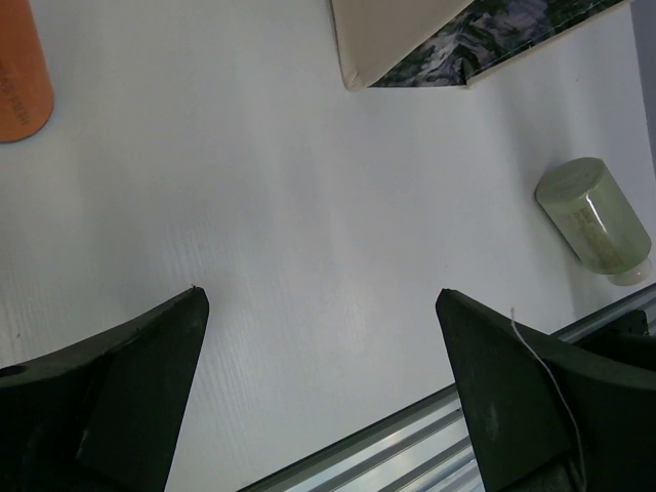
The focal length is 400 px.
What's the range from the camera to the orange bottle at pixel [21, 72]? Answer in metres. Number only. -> 0.16
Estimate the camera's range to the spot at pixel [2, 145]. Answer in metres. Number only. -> 0.21
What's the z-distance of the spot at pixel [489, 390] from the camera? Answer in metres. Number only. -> 0.11
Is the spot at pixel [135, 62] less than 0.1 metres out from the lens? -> no
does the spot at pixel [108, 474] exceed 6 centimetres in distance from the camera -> yes
